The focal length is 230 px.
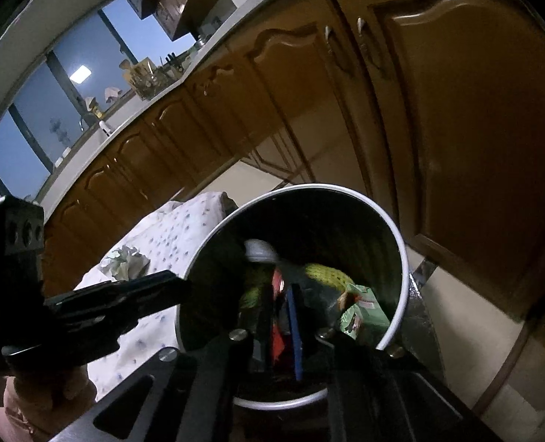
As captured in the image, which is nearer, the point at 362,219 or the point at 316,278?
the point at 362,219

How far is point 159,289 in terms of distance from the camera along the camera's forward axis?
13.1 cm

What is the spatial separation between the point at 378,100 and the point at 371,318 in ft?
1.21

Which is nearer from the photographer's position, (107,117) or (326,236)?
(326,236)

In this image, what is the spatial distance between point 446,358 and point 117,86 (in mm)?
2576

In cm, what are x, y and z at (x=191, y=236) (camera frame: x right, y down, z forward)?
(-11.8, 2.1, 31.7)

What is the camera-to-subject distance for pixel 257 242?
0.26 m

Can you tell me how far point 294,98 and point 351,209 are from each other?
1.582 feet

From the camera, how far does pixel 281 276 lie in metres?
0.13

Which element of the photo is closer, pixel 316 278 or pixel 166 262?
pixel 316 278

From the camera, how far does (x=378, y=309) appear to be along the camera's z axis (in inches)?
8.11

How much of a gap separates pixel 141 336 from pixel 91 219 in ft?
5.21

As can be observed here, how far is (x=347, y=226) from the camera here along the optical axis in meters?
0.21

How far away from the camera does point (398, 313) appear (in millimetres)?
106

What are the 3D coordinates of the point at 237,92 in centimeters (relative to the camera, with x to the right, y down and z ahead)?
(-13.6, -51.1, 79.2)

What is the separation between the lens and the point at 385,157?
44.5 cm

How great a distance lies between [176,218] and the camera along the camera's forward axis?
383mm

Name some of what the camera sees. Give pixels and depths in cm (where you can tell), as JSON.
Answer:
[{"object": "green packet", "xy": [363, 309], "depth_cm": 20.7}, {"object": "red wrapper", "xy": [277, 332]}]
